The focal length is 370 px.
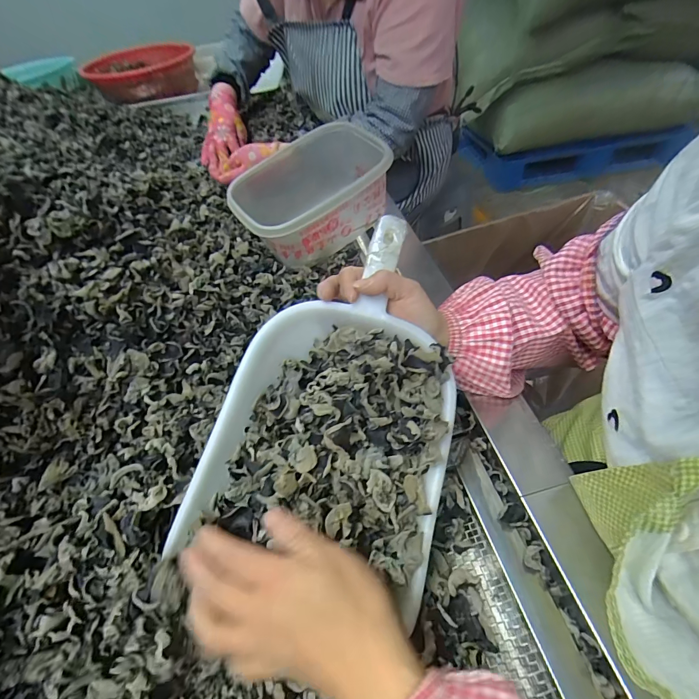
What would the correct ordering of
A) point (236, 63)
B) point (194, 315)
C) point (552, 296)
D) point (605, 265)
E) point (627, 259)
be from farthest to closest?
point (236, 63), point (194, 315), point (552, 296), point (605, 265), point (627, 259)

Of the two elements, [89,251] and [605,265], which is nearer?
[605,265]

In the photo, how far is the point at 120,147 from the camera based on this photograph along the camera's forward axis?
2.585 feet

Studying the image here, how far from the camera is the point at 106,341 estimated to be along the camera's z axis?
341 mm

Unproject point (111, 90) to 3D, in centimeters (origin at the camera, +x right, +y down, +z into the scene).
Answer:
(-68.4, -74.5, 107.2)

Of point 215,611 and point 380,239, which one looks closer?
point 215,611

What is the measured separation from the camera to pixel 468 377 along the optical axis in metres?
0.343

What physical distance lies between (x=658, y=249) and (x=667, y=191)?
47 millimetres

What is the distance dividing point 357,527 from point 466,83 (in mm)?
1692

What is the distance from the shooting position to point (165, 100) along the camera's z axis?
1.062 m

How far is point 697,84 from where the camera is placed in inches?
64.62

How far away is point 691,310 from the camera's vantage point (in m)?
0.207

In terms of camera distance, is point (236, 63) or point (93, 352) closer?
point (93, 352)

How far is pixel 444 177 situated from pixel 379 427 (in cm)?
80.3

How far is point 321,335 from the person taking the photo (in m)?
0.340

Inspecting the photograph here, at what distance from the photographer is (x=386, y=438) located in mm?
298

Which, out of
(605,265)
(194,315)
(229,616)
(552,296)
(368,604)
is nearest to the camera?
(368,604)

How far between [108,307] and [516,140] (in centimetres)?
184.5

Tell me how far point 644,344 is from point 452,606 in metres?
0.228

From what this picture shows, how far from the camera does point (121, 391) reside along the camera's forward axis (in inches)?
13.31

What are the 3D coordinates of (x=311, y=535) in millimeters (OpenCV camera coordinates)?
(-24, 117, 234)

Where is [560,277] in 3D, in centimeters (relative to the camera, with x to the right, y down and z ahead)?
(20.0, -6.8, 35.2)

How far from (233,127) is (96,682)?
870 mm
